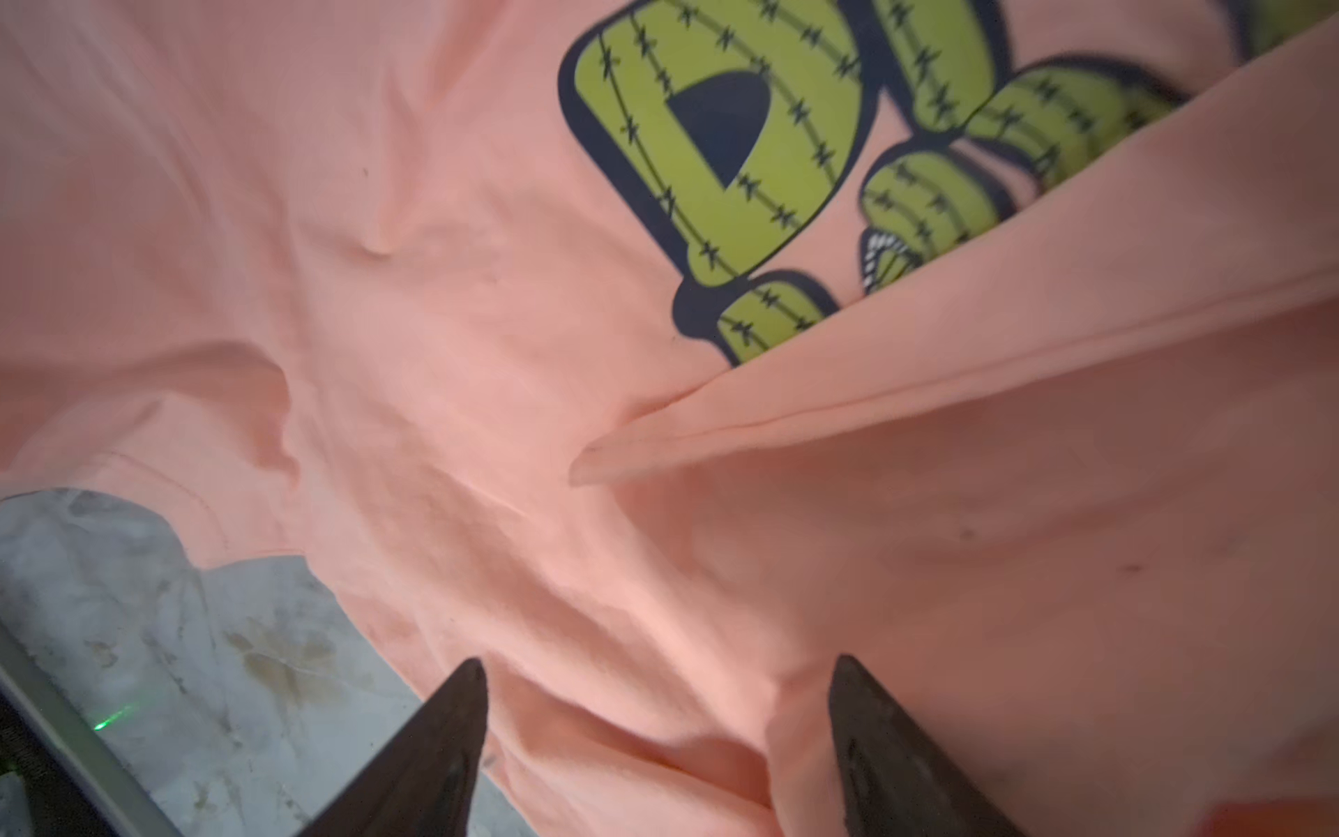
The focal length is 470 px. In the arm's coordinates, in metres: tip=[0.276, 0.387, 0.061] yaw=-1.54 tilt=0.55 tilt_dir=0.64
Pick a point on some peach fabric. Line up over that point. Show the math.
Peach fabric: pixel (337, 298)
Where the gripper would land: (695, 611)
Error right in the image ≈ -0.124 m
Error up in the image ≈ 0.086 m
Image right, in the arm's axes = (cos(yaw), sin(yaw)) = (cos(-1.54), sin(-1.54)) = (0.031, -1.000)
Image up, in the arm's axes = (-sin(yaw), cos(yaw)) = (1.000, 0.031)
Move = error right * image right + error up * image up = -0.124 * (0.031, -1.000) + 0.086 * (1.000, 0.031) = (0.082, 0.127) m
New position = tip + move = (0.276, 0.387) + (0.082, 0.127) = (0.358, 0.514) m
Distance to move = sqrt(0.082^2 + 0.127^2) = 0.151 m
Lined up to begin with (within 0.02 m)? 0.151 >= 0.02, so no
